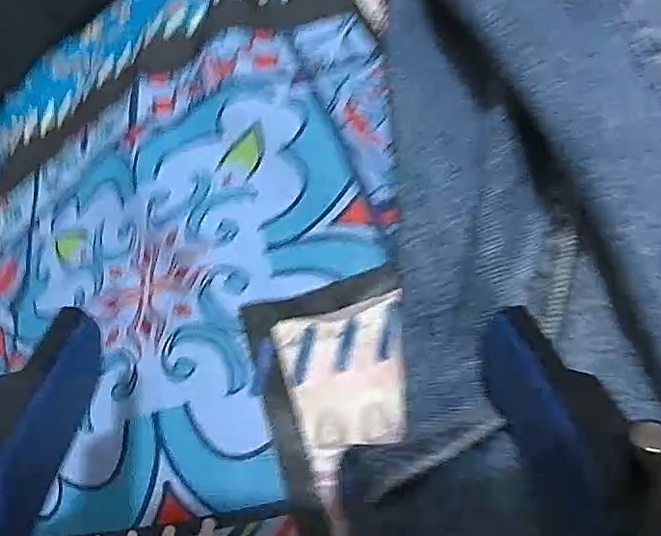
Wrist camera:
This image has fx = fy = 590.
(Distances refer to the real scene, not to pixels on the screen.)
### I'd like to know the distance between the point at (165, 493) and the point at (351, 383). Tell me briefly.
Approximately 0.048 m.

### Estimate how far from the lens the point at (165, 493) is. Tell me briefly.
Roughly 0.122 m.

### How much distance lies between the point at (515, 385) and the point at (372, 444), point to point? Tell me briefly.
Around 0.035 m, point to point.

### Report the depth value at the point at (515, 385). Tell me briefly.
I'd say 0.101 m.

### Tell me how far into the scene the point at (181, 477) sits, measured from the camera. Tell me briefly.
Looks like 0.123 m.

